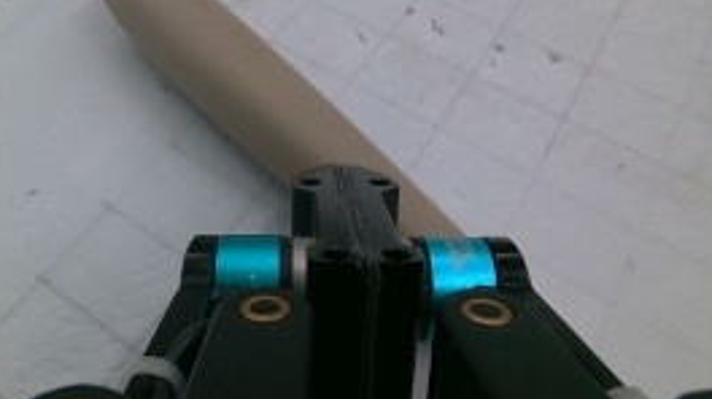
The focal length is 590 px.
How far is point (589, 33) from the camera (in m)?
0.155
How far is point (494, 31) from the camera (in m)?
0.154
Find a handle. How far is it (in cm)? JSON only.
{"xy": [238, 52], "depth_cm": 12.0}
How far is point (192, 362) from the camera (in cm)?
6.7
